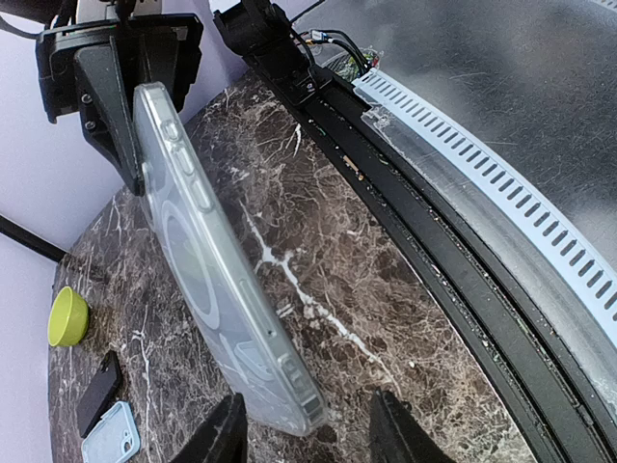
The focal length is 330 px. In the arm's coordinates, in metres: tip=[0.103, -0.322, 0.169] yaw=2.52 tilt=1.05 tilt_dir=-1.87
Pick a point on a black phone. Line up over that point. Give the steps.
Black phone: pixel (106, 381)
Where the gripper would land: (308, 407)
Offset right in the picture ≈ -0.395 m
Offset up in the picture ≈ 0.018 m
Picture right, in the arm's axes = (cos(yaw), sin(yaw)) = (cos(2.52), sin(2.52)) = (-0.813, 0.582)
Picture up, in the arm's axes = (-sin(yaw), cos(yaw)) = (-0.582, -0.813)
Move = offset right · picture right + offset up · picture up = -0.395 · (-0.813, 0.582) + 0.018 · (-0.582, -0.813) = (0.311, -0.245) m
Goal = tip + move = (0.103, -0.322) + (0.311, -0.245) = (0.414, -0.567) m
Distance to move = √(0.311² + (-0.245)²) = 0.396 m
Already lined up (within 0.02 m)? 0.396 ≥ 0.02, so no
